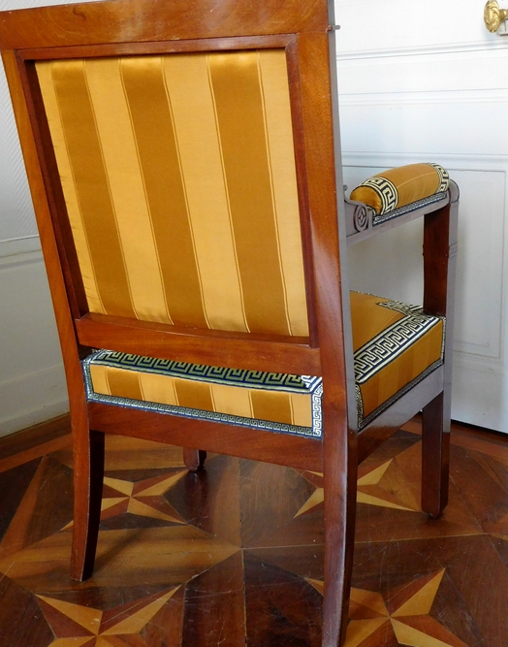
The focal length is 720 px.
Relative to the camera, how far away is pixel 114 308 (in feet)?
3.62

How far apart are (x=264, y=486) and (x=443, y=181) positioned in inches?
29.9

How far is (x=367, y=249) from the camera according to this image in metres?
1.88

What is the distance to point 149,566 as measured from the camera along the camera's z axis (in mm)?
1313

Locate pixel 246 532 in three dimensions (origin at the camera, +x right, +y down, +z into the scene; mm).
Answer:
(-14, 407, 1402)

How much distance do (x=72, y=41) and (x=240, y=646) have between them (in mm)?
905

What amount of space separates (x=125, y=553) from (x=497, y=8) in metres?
1.31

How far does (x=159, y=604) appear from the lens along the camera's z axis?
1211mm

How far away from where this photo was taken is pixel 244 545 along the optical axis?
1359 millimetres

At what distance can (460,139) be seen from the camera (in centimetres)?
163

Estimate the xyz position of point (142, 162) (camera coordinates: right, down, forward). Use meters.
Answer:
(-0.15, -0.21, 0.94)

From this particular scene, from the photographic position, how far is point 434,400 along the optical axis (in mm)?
1316

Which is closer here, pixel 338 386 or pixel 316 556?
pixel 338 386

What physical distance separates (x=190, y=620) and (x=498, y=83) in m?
1.23

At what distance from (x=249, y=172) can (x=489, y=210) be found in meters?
0.92

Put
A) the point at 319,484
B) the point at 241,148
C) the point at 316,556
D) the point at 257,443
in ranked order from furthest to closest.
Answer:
1. the point at 319,484
2. the point at 316,556
3. the point at 257,443
4. the point at 241,148

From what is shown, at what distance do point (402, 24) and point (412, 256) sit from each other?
21.5 inches

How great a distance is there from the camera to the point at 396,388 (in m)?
1.13

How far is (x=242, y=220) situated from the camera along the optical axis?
92 cm

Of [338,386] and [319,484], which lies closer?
[338,386]

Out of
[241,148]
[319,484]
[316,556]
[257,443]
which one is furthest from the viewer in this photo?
[319,484]

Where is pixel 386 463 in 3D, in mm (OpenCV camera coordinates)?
(302, 318, 1639)

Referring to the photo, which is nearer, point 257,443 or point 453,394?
point 257,443
